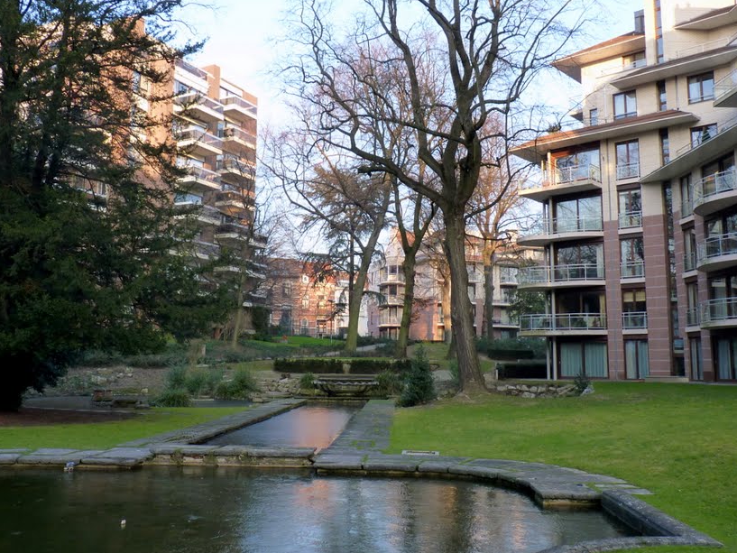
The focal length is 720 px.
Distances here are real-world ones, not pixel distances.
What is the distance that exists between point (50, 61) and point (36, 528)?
12.5 m

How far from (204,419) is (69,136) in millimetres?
7585

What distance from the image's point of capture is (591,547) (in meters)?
6.29

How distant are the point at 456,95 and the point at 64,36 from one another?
12207 millimetres

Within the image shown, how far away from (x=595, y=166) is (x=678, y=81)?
5.92 m

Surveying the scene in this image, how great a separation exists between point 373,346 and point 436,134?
1288 inches

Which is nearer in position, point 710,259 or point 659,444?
point 659,444

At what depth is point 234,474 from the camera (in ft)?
36.2

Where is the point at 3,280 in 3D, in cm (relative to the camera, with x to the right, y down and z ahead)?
(-828, 8, 1624)

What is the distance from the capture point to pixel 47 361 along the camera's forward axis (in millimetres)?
20653

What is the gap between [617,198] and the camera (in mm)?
39364

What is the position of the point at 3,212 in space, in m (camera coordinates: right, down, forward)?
(-8.33, -1.46, 16.30)

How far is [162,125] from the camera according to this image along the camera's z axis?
19834 mm

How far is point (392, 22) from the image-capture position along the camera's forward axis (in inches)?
963

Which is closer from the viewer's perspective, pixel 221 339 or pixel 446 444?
pixel 446 444

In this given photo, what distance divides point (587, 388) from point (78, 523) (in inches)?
944

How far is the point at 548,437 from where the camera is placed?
47.3 feet

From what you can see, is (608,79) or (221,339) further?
(221,339)

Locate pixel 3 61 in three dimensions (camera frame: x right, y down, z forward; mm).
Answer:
(-8696, -5110, 16915)

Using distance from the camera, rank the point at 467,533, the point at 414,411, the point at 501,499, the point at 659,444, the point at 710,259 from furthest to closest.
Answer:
the point at 710,259 → the point at 414,411 → the point at 659,444 → the point at 501,499 → the point at 467,533

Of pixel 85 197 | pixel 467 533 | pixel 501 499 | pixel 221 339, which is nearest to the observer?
pixel 467 533

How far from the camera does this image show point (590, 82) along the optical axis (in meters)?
43.2

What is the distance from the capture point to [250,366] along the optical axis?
36335 millimetres
